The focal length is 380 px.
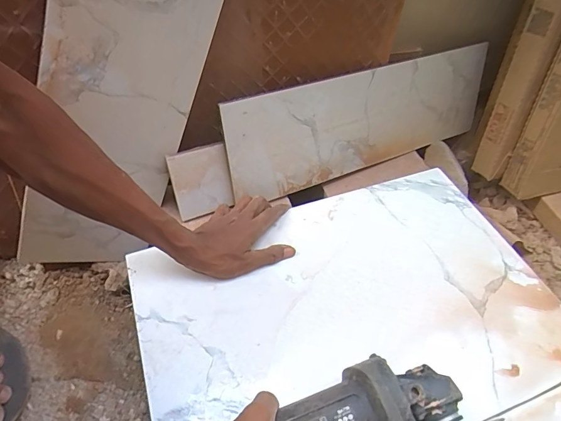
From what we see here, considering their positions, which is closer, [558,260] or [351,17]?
[351,17]

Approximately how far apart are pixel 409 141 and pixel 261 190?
280 millimetres

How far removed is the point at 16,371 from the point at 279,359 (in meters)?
0.281

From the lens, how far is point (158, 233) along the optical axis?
0.426 meters

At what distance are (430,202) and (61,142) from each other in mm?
479

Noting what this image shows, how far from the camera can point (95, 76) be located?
40.7 cm

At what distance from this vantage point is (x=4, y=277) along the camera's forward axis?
50.8 cm

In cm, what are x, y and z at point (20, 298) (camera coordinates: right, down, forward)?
(-33.6, 11.3, 49.6)

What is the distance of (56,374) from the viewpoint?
0.449 m

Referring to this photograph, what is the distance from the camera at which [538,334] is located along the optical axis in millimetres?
444

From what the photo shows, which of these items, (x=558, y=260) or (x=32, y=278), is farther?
(x=558, y=260)

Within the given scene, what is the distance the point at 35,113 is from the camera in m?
0.327

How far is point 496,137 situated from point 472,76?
0.381 ft

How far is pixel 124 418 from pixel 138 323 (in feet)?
0.377

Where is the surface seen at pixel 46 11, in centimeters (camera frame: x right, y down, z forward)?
(-21.7, -18.5, 35.7)

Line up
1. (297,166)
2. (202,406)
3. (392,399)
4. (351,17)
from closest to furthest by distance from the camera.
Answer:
1. (392,399)
2. (202,406)
3. (351,17)
4. (297,166)

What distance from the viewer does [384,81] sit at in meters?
0.572

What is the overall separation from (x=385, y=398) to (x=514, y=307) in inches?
9.73

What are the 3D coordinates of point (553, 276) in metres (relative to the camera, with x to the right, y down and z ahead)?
(0.432, 0.104, 0.608)

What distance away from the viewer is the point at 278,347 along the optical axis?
43.3cm

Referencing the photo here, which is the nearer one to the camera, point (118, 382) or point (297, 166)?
point (118, 382)

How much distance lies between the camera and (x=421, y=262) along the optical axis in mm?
504

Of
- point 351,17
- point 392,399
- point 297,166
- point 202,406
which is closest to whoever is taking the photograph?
point 392,399
